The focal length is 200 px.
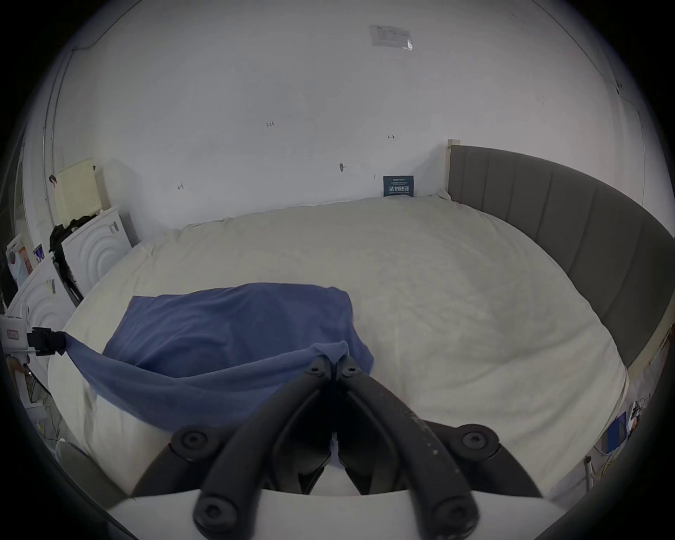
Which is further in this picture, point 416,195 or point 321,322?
point 416,195

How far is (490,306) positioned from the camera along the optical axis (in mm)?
309

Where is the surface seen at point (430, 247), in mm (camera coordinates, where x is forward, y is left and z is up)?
(504, -252, 62)

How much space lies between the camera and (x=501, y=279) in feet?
1.173

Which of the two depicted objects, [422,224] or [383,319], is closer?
[383,319]

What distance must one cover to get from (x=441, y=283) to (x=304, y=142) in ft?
3.030

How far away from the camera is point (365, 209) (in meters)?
0.834

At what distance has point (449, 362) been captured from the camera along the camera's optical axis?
24.3cm

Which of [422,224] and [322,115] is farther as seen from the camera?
[322,115]

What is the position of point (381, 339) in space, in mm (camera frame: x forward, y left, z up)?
(297, -68, -108)

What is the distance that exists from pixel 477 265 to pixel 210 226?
45.26 inches

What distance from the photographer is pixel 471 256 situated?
0.443 m

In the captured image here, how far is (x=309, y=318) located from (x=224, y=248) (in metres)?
0.503

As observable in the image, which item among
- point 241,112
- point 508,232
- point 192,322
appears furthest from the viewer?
point 241,112

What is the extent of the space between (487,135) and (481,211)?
696 mm

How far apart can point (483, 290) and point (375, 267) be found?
25.0 centimetres

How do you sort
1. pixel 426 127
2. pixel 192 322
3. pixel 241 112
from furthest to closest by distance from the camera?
pixel 426 127 > pixel 241 112 > pixel 192 322

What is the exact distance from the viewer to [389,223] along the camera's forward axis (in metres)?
0.665

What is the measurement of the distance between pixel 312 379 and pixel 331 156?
105.6 centimetres

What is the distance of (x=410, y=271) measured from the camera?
1.401 ft

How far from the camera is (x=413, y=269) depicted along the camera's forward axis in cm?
43.3

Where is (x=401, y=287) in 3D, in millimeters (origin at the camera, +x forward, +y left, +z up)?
(389, -128, -33)

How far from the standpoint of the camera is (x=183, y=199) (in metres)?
0.949
